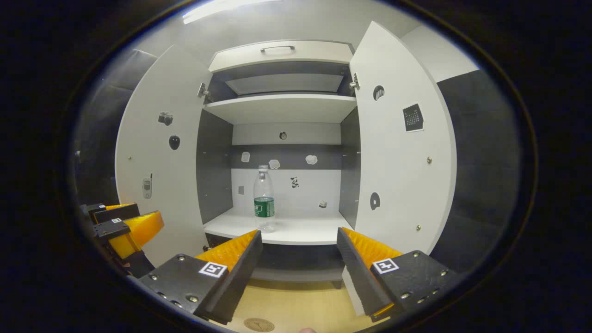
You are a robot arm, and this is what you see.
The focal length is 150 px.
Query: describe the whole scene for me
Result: A white cabinet stands with both doors swung open, and a clear bottle with a green label sits on its lower shelf. Assorted stickers are stuck to the doors and the back panel. Black and orange gripper fingers reach in from the bottom of the fisheye view, with another orange and black piece at the left.
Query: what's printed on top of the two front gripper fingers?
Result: Each one has a square black-and-white fiducial-style marker on it.
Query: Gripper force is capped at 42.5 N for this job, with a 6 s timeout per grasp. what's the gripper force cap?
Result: The gripper force cap is 42.5 N.
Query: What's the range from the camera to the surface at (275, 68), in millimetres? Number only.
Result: 398
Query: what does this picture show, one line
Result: A fisheye view over a gripper's orange and black fingers, facing an open white cabinet with a bottle inside.
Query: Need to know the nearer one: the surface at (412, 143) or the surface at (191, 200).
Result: surface at (412, 143)
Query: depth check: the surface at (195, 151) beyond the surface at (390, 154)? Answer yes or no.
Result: yes
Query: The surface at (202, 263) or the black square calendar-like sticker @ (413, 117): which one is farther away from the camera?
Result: black square calendar-like sticker @ (413, 117)
